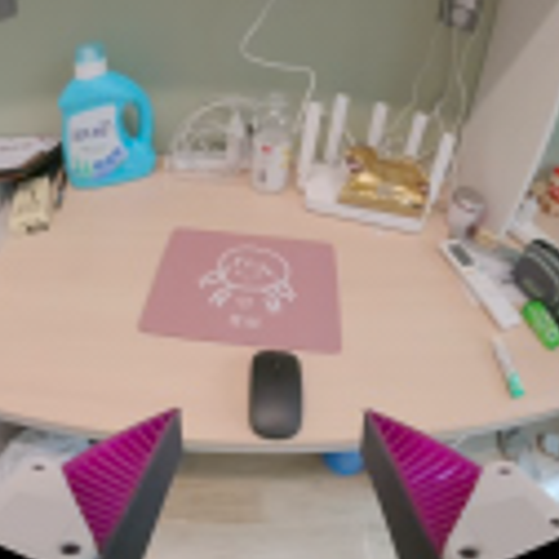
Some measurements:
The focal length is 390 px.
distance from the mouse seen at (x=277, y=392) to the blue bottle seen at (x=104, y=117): 54 cm.
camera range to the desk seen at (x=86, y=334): 46 cm.
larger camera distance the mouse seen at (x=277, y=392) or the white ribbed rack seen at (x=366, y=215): The white ribbed rack.
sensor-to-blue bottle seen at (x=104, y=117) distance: 59 cm.
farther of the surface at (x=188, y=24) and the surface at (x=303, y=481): The surface at (x=303, y=481).
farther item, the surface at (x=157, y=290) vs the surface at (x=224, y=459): The surface at (x=224, y=459).
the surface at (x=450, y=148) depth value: 59 cm.
